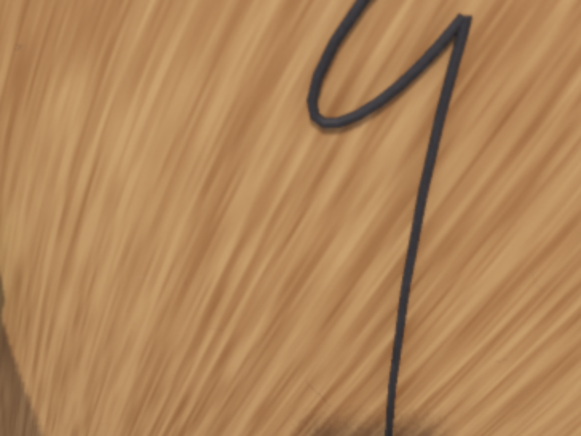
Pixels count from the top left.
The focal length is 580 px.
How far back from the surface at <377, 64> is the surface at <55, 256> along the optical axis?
That's about 7.4cm.
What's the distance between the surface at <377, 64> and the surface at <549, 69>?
They're about 6.0cm apart.
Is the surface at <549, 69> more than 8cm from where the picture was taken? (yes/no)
Yes
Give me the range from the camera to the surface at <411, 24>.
About 18.1cm from the camera.
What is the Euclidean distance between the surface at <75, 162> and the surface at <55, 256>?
My estimate is 5.5cm.
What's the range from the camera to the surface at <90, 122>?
Depth: 22.4cm.
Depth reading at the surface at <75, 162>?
23.5cm or so.
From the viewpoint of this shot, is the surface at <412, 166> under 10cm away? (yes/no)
No
